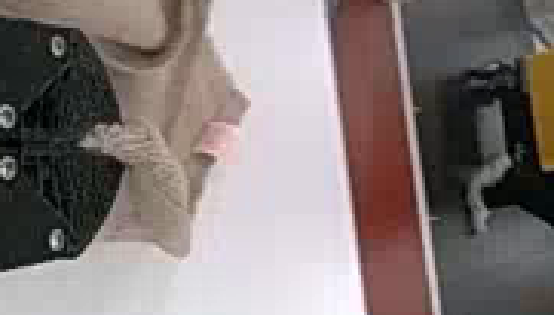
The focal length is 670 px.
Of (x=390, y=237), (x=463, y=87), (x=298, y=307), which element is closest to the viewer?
(x=298, y=307)

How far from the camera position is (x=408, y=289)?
8.965ft

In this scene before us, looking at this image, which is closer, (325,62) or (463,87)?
(325,62)

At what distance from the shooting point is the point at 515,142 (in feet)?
12.824

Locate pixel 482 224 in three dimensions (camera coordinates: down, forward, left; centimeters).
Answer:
(39.6, 381.6, -120.9)

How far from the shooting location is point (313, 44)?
57.4 centimetres

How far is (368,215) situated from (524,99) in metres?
1.900

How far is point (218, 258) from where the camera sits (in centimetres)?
42.5

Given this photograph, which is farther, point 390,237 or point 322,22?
point 390,237

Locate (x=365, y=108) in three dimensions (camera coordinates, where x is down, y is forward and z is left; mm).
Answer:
(-197, 2646, -361)

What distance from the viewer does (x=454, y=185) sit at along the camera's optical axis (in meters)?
3.479

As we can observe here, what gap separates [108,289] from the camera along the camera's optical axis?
1.148 feet

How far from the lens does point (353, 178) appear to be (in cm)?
243.7

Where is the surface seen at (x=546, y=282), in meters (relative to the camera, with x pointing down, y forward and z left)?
(0.988, 5.048, -2.117)

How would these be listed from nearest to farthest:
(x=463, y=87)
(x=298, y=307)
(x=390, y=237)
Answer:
(x=298, y=307), (x=390, y=237), (x=463, y=87)

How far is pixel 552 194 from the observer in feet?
12.271

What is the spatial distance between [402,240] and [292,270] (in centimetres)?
233.1

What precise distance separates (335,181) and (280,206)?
89 millimetres

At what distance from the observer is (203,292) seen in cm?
40.9

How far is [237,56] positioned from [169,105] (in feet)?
0.349

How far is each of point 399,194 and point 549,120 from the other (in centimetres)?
144.1

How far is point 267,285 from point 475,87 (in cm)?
396.8
